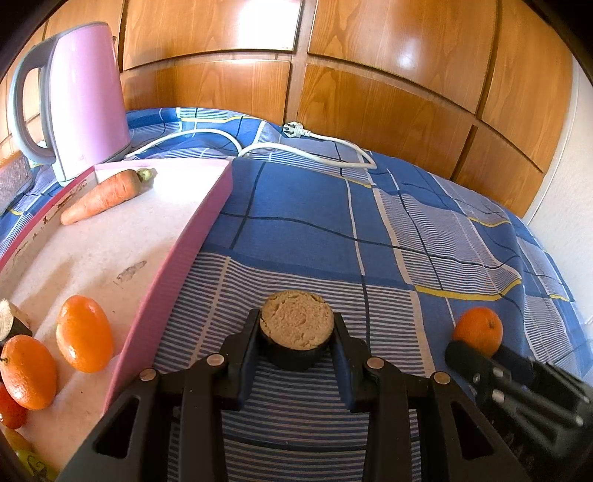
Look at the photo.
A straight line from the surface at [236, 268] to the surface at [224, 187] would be 2.9 in long.
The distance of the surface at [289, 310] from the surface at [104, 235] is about 6.5 in.
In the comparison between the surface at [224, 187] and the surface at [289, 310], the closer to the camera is the surface at [289, 310].
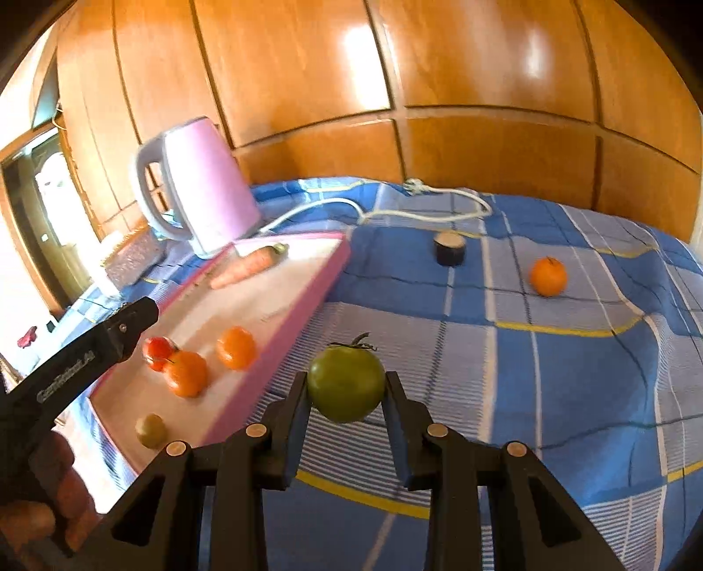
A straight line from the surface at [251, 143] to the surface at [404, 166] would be 13.5 in long.
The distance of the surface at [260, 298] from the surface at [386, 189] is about 11.8 in.
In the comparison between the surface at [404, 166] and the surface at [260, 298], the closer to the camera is the surface at [260, 298].
